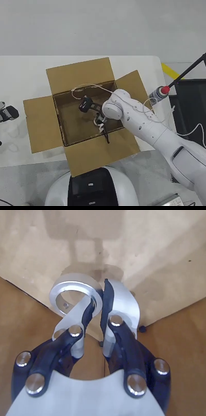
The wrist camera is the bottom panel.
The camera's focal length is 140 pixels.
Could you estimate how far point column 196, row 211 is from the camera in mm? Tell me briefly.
The camera is 95 millimeters from point column 196, row 211.

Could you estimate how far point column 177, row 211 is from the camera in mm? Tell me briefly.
The camera is 95 millimeters from point column 177, row 211.

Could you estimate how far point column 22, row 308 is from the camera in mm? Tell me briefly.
The camera is 161 millimeters from point column 22, row 308.

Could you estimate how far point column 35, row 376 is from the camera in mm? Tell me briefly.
The camera is 62 millimeters from point column 35, row 376.

